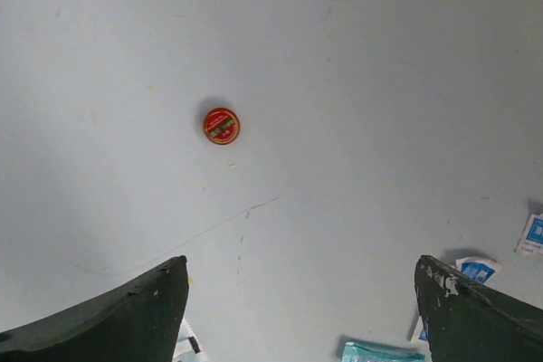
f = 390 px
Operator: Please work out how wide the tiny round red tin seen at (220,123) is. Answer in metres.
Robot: The tiny round red tin seen at (220,123): about 0.025 m.
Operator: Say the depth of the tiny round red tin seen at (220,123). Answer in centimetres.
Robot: 27.4 cm, roughly.
